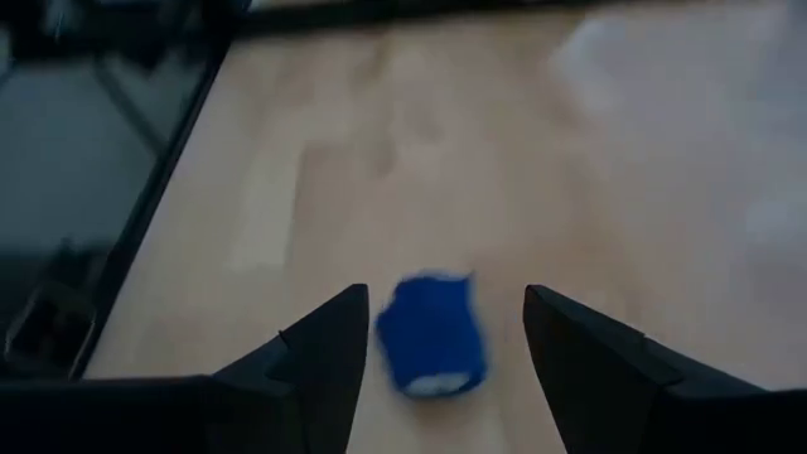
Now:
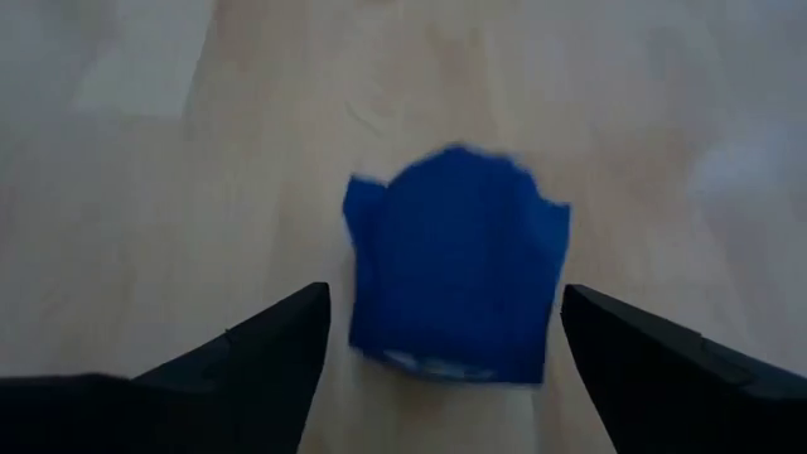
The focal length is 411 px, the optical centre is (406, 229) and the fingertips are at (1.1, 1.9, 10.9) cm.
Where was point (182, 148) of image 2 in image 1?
[284, 283]
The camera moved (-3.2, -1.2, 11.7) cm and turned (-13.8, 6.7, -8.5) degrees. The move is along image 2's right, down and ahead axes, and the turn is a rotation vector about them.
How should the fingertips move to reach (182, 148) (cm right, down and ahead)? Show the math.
Match in image 1: (284, 283)
Lens distortion: small
With the camera's turn undone = (284, 283) rotated by (13.8, -6.7, 8.5) degrees = (230, 161)
Disparity in x = 230 - 182 = 48 px
Pixels from centre = 230 - 406 = -176 px
Depth = (focal length · move right - pixels from centre · move ahead) / disparity = (411 · (-3.2) - (-176) · 11.7) / 48 = (-1315.2 - (-2059.2)) / 48 = 744 / 48 = 15.5 cm
Right of the camera = (x - centre x) · depth / focal length = (182 - 406) · 15.5 / 411 = -8.4 cm
Down from the camera = (y - centre y) · depth / focal length = (148 - 229) · 15.5 / 411 = -3.1 cm
Offset = (right, down, depth) - fingertips = (-8.4, -3.1, 15.5) - (1.1, 1.9, 10.9) = (-9.5, -5.0, 4.6) cm
Between the fingers? no
